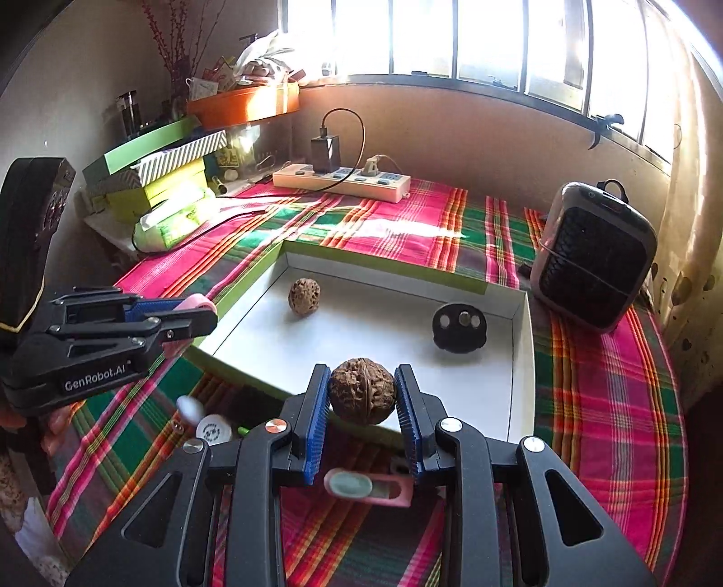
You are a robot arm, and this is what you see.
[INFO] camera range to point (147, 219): 30.7 centimetres
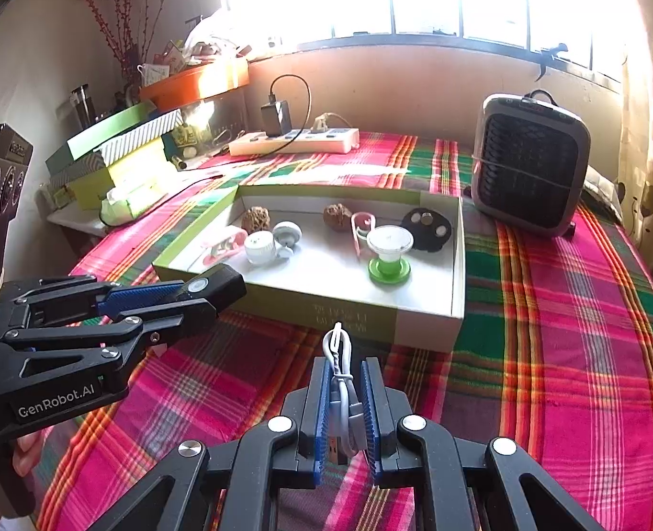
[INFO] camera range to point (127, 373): 8.7 centimetres
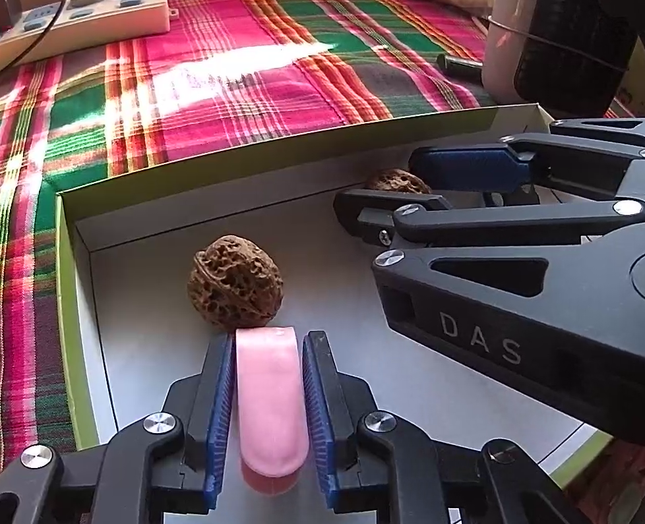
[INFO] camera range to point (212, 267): 12.1 centimetres
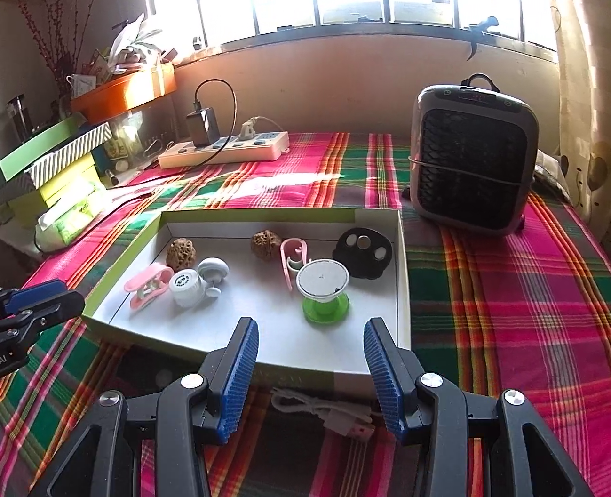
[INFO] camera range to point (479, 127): 18.7 centimetres
